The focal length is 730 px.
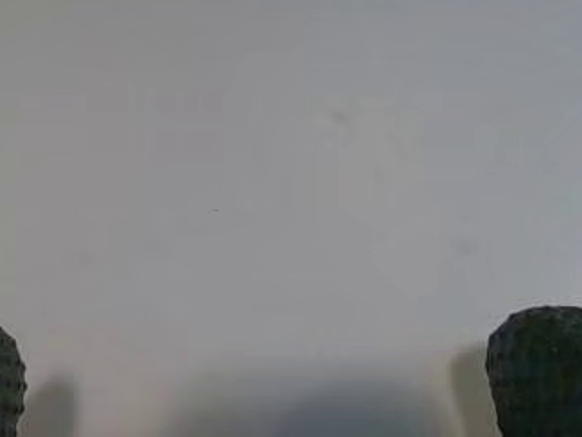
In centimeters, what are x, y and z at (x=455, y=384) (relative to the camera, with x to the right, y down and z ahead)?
(2.7, 2.7, 12.1)

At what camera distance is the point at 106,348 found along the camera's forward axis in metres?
0.140

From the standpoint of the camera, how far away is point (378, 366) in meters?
0.125

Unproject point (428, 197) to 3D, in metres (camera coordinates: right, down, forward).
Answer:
(0.028, -0.004, 0.155)

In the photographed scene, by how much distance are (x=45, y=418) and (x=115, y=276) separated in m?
0.037

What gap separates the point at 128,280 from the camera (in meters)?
0.153

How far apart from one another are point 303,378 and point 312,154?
64 millimetres

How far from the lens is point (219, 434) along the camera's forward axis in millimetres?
120

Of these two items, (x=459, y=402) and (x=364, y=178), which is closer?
(x=459, y=402)

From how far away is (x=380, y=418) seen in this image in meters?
0.118

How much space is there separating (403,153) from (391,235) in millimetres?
26

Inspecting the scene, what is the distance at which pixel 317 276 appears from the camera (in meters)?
0.144

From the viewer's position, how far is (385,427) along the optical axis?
11.6cm

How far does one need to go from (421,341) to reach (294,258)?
33mm

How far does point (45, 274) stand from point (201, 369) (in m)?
0.052

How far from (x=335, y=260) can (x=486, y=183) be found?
0.114 feet

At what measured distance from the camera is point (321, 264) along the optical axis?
0.146 metres

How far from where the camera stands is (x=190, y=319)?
141 millimetres

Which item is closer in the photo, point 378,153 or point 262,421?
point 262,421

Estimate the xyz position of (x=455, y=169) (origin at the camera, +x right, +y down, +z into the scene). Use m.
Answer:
(0.034, -0.010, 0.160)

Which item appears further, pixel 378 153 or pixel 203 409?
pixel 378 153
